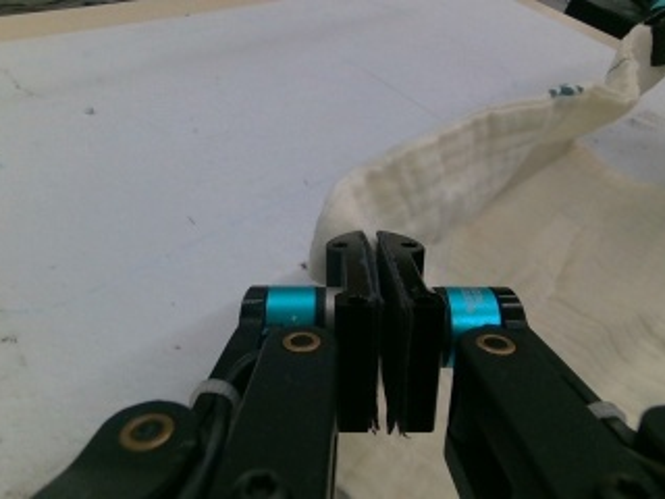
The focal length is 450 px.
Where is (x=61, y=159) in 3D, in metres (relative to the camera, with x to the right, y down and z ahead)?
(-0.134, -0.045, 0.219)

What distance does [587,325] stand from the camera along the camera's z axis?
0.213 m

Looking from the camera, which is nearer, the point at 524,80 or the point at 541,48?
the point at 524,80

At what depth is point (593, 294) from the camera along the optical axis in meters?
0.228

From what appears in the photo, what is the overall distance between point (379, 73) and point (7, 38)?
0.822 ft

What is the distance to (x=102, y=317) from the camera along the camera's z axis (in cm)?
16.8

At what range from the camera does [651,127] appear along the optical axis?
377 mm

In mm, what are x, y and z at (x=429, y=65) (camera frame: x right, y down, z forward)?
(80, -152, 373)

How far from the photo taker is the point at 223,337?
172 millimetres

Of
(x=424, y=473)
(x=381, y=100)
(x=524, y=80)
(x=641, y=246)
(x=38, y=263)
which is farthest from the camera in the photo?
(x=524, y=80)

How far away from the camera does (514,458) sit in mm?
53

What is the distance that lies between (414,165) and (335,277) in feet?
0.264

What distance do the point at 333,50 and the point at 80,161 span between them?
0.718 feet

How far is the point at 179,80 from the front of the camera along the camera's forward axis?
0.940ft

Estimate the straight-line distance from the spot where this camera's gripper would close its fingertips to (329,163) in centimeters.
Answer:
15.6

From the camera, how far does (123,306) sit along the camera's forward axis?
0.172 meters

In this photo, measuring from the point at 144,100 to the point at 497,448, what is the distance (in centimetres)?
27.1

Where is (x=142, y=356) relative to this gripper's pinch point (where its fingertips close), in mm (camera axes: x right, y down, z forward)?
(-76, 31, 47)

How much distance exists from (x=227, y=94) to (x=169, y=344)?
18.0 cm

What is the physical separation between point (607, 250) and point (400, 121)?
0.149 meters

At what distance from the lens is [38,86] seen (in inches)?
10.03

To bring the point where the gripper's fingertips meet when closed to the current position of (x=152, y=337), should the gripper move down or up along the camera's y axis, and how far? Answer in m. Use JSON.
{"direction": "down", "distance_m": 0.025}

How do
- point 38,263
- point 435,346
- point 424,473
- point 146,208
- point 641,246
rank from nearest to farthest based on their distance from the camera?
point 435,346 < point 424,473 < point 38,263 < point 146,208 < point 641,246

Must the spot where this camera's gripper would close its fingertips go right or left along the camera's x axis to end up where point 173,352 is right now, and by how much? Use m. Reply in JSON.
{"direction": "left", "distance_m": 0.066}

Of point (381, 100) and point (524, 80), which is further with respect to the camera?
point (524, 80)

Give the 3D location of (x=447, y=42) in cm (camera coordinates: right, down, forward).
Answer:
(10.6, -19.1, 41.5)
